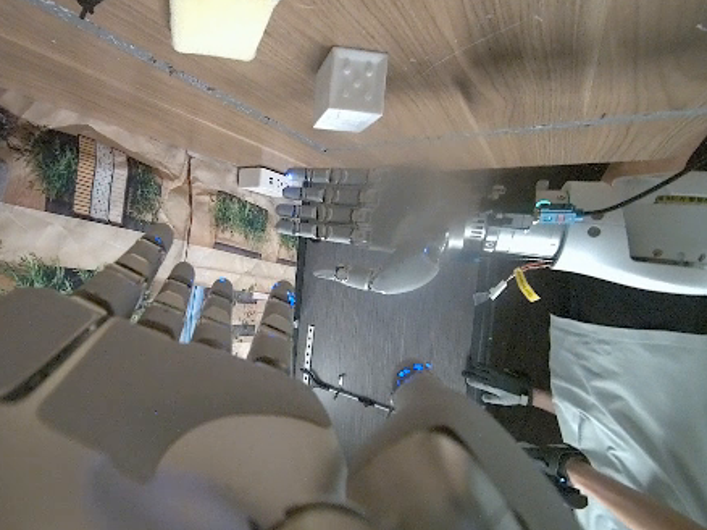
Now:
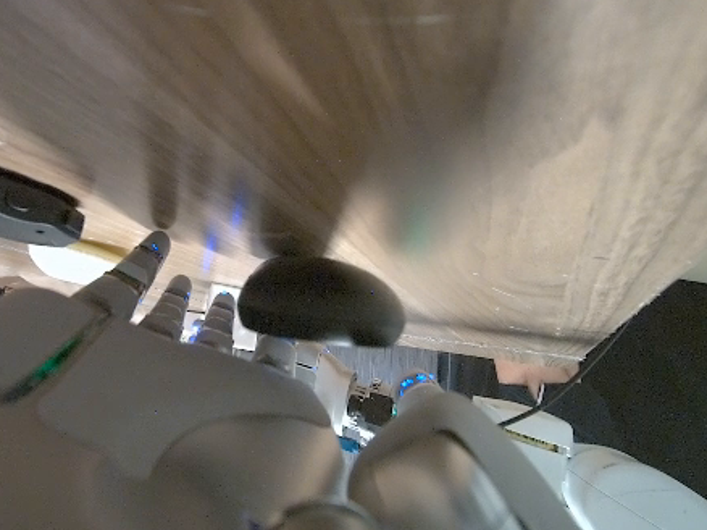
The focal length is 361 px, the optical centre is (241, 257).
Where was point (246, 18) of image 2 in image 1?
out of view
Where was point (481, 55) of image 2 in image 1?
out of view
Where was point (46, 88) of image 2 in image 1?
out of view
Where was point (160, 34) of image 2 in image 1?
out of view
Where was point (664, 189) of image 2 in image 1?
out of view
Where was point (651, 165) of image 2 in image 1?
out of view
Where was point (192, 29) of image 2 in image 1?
out of view
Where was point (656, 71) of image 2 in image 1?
out of view
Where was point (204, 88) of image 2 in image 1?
out of view
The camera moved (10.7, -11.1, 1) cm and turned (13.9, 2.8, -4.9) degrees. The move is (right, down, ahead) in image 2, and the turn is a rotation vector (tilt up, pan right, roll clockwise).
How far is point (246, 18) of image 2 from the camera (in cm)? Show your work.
Match in image 1: out of view, so can't triangulate
Estimated depth ≈ 6.1 cm
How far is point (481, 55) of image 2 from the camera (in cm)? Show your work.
Match in image 1: out of view, so can't triangulate
Estimated depth ≈ 6.0 cm
